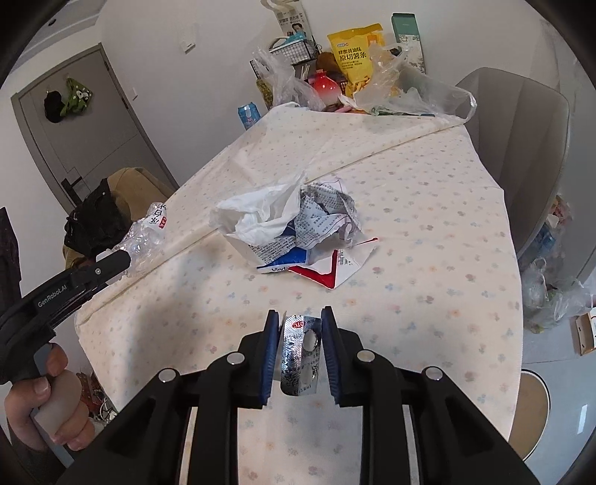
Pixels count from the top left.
[request] Please tell me the depth of the spot at pixel (422, 90) as seen from the camera. [inches] Just the number.
[reply] 15.6
[request] Work out how far the spot at pixel (270, 181) is from the camera's viewpoint. [inches] Just the number.
[reply] 15.2
[request] Can you tell if the spot at pixel (255, 133) is closer to the camera than the spot at pixel (341, 408)? (yes/no)
[reply] No
[request] between the spot at pixel (392, 376) and the spot at pixel (294, 168) which is further from camera
[reply] spot at pixel (294, 168)
[request] Depth of the spot at pixel (199, 232) from the viewer? [inches] Just the number.
[reply] 12.8
[request] distance the spot at pixel (422, 90) and the spot at pixel (392, 376)
[inches] Just the number.
[reply] 24.7
